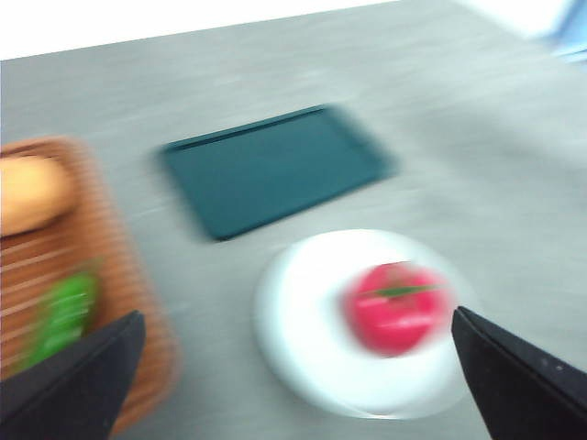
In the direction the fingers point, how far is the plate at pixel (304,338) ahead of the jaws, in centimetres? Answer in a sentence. Projected onto the approach axis, the distance from the fingertips to the plate at pixel (304,338) comes to 20.2 cm.
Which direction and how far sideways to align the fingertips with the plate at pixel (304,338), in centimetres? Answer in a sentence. The horizontal offset in the image from the tool tip to the plate at pixel (304,338) is 0.2 cm right.
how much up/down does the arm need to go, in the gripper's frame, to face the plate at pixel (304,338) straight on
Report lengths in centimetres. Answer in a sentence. In the end effector frame, the vertical misalignment between the approach axis and the plate at pixel (304,338) is 15.5 cm down.
